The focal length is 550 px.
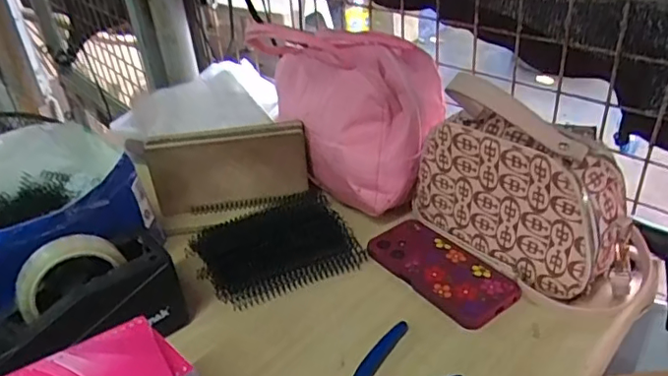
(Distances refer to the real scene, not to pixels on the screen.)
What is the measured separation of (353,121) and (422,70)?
0.343ft

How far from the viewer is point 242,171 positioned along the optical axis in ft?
2.387

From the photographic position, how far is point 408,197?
728mm

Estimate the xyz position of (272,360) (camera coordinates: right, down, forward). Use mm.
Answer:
(-59, 166, 534)

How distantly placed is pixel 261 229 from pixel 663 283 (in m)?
0.489

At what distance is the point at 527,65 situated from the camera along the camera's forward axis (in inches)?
27.20

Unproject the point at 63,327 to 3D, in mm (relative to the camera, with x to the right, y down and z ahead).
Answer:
(-243, 125, 500)

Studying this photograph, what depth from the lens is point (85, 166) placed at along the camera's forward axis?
74.1 centimetres

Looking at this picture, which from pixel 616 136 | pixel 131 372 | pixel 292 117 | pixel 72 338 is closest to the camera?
pixel 131 372

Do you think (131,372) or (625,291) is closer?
(131,372)

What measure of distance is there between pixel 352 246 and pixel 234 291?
0.146 metres

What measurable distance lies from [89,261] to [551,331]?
0.451 meters

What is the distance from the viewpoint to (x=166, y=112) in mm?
1081

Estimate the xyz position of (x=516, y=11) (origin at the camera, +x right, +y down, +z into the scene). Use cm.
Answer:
(22.2, -21.5, 66.9)

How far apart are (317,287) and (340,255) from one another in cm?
5.3

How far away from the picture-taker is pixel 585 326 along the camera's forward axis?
0.544 meters

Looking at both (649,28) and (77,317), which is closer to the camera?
(77,317)

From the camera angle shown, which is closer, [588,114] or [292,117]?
[588,114]

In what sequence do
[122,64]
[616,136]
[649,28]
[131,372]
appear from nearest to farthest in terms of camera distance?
[131,372] < [649,28] < [616,136] < [122,64]

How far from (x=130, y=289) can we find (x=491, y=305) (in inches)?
14.00

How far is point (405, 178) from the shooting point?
2.232 feet

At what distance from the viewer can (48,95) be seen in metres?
2.205

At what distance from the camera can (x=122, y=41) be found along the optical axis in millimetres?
1354
